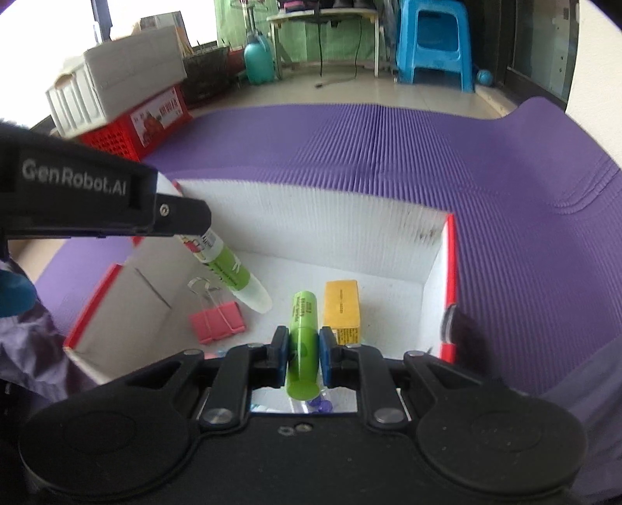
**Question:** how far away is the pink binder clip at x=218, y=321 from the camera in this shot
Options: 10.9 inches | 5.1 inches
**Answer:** 10.9 inches

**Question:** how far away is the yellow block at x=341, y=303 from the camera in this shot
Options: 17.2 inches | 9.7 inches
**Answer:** 9.7 inches

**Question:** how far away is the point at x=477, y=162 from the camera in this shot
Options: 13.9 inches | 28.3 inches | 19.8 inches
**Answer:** 19.8 inches

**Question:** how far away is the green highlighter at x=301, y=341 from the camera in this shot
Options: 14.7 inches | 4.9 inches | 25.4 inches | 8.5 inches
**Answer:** 4.9 inches

